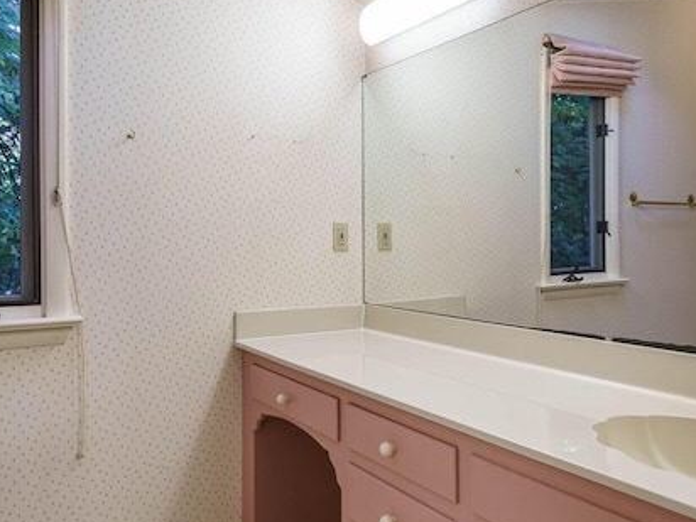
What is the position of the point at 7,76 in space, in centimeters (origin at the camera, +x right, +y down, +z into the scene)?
(-98, -53, 177)

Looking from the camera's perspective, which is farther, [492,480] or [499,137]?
[499,137]

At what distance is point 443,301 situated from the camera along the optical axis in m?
2.04

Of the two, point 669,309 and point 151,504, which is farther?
point 151,504

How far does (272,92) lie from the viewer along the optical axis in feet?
6.97

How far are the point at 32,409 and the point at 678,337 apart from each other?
5.61 ft

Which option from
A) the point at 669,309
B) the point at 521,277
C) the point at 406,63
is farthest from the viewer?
the point at 406,63

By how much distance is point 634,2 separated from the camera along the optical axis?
1.40 metres

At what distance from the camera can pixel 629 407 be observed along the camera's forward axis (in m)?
1.24

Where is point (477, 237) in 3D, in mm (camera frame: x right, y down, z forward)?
(421, -78, 1944)

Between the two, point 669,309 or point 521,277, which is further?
point 521,277

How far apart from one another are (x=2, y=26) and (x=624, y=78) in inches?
67.7

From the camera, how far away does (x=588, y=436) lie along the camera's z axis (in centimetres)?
107

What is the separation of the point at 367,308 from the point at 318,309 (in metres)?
0.21

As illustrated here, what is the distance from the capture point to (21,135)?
1.79 metres

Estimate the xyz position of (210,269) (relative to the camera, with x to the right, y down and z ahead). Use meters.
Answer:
(-0.46, 0.03, 2.05)

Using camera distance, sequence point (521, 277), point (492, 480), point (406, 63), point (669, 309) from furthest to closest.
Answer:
point (406, 63) → point (521, 277) → point (669, 309) → point (492, 480)

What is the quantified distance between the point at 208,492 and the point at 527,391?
1.21 meters

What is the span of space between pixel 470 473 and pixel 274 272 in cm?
118

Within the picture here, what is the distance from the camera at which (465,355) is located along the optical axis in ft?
6.01

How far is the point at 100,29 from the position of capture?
1.82 meters

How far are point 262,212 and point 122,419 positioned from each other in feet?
2.60

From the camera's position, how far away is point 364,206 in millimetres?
2361
